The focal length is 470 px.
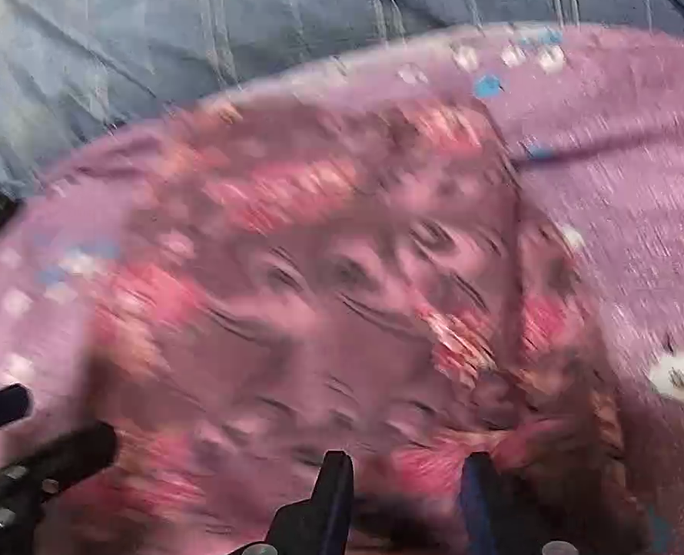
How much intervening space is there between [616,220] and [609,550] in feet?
0.519

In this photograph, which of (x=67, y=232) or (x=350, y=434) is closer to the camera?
(x=350, y=434)

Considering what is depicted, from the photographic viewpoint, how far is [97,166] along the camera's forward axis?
0.402 m

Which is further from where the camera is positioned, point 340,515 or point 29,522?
point 29,522

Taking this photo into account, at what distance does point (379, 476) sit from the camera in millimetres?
124

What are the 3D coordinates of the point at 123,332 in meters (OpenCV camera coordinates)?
(-0.087, 0.019, 0.173)

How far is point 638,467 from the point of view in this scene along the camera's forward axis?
121 mm

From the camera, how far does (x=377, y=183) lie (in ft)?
0.600

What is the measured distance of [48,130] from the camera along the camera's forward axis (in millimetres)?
438

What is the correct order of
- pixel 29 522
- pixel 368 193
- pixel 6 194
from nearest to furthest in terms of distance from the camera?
pixel 29 522 → pixel 368 193 → pixel 6 194

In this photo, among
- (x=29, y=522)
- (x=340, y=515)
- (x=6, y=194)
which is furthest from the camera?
(x=6, y=194)

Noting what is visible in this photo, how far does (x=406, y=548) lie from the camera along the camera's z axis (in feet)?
0.370

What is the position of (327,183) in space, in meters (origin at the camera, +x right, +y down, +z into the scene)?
(-0.006, -0.038, 0.191)

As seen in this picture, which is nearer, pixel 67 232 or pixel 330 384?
pixel 330 384

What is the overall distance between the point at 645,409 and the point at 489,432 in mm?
62

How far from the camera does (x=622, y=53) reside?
28.1 centimetres

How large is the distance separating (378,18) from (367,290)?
0.992 feet

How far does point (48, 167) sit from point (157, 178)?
0.334 m

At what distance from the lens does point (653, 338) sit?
15.1 centimetres

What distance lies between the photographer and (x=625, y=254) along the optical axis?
0.186 metres

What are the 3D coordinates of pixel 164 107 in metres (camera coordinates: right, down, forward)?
(-0.173, -0.167, 0.416)

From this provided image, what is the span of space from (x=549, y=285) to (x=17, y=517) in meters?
0.191

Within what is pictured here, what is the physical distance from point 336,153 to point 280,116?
69 mm
